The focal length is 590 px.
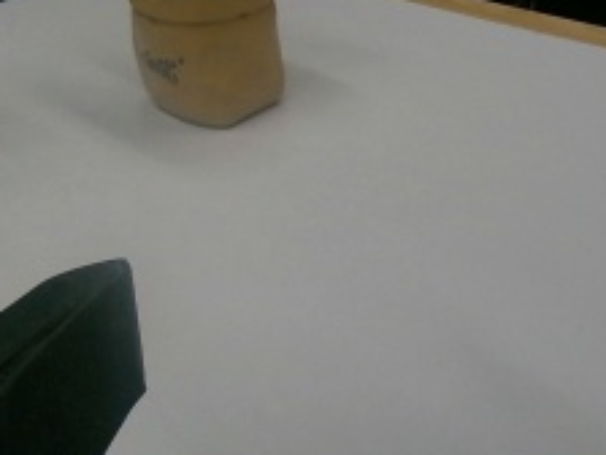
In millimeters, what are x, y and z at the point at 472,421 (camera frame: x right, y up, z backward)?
(52, -59, -174)

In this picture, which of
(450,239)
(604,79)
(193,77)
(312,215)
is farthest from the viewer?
(604,79)

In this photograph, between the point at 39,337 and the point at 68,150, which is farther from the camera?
the point at 68,150

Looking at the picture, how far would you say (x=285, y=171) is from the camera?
0.29 meters

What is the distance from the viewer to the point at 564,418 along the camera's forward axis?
171 millimetres

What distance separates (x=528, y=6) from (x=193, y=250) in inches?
75.48

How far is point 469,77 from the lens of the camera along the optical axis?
36.6cm

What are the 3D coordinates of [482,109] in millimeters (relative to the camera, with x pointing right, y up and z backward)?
(103, 67, -331)

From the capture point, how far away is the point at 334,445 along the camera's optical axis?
173 mm

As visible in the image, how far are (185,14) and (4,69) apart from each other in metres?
0.19

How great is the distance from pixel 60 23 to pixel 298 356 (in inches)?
15.93

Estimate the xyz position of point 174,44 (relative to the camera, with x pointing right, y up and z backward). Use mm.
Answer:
(-63, 92, -309)

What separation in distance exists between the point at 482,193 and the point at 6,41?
1.242 feet

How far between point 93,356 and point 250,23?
0.857ft

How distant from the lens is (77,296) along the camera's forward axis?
7.8 centimetres

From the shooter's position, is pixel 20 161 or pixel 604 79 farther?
pixel 604 79

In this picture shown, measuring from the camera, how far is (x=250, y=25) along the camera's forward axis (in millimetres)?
310

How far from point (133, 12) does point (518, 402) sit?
269 millimetres

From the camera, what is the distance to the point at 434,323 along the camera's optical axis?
0.21 m

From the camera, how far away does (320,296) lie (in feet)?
0.73

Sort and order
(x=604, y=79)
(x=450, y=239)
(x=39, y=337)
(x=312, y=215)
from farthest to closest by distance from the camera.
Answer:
(x=604, y=79) → (x=312, y=215) → (x=450, y=239) → (x=39, y=337)

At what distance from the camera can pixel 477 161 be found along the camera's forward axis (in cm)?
28.9

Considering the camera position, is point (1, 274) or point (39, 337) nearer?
point (39, 337)
